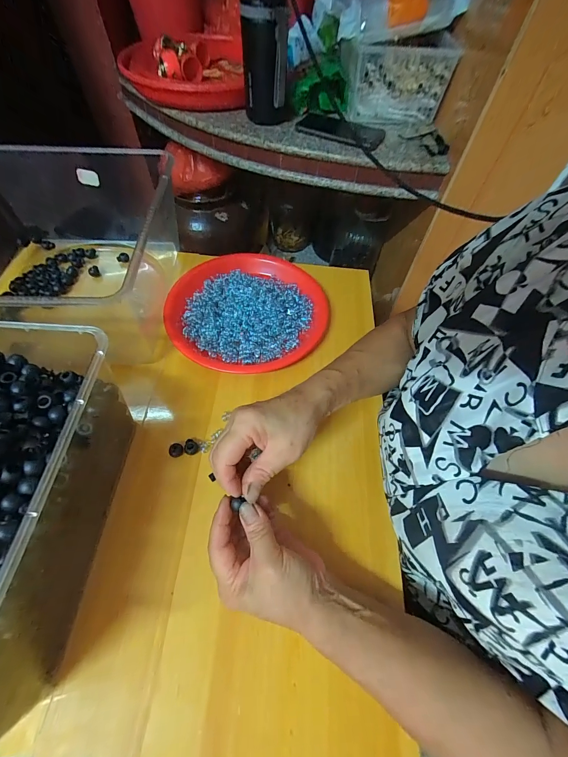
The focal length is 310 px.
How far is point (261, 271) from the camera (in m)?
0.451
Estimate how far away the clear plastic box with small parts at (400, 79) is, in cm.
62.8
